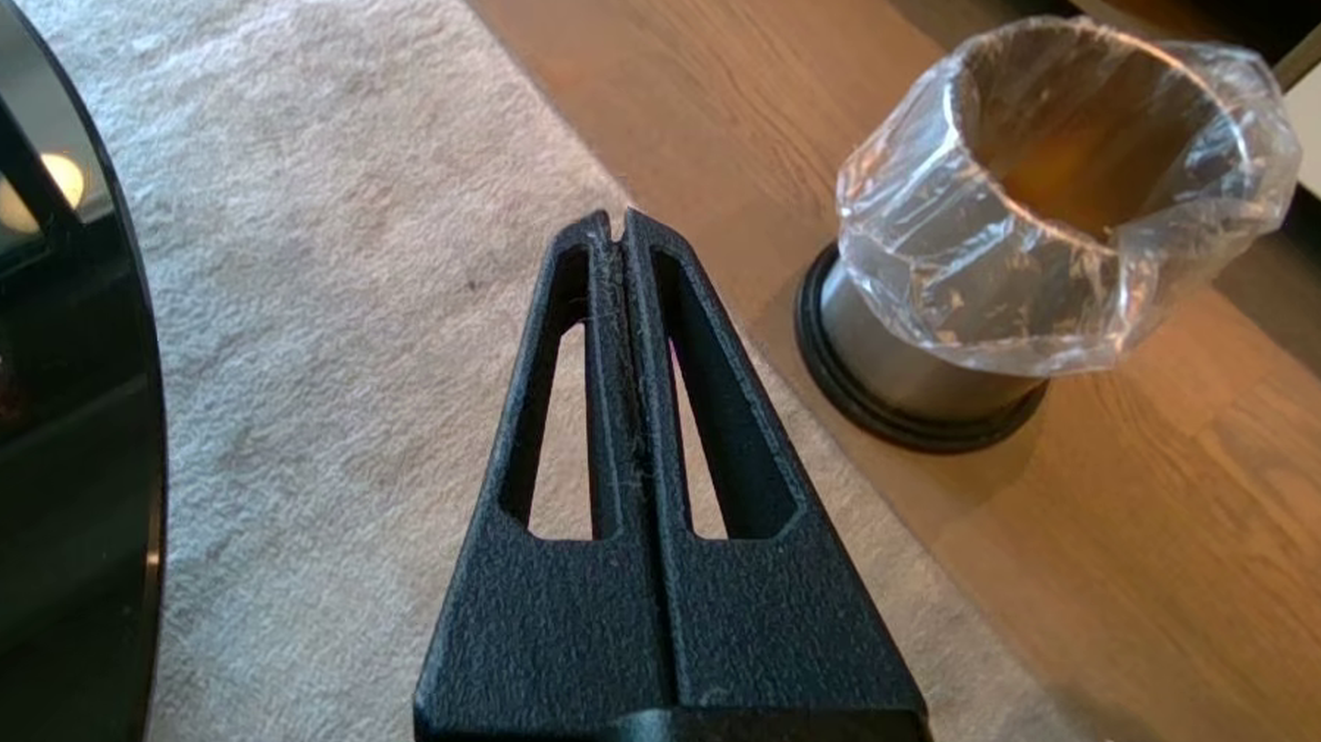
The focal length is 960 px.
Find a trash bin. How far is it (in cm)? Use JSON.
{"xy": [1071, 174], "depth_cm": 74.0}
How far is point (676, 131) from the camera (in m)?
1.016
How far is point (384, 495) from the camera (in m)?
0.800
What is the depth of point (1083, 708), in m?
0.745
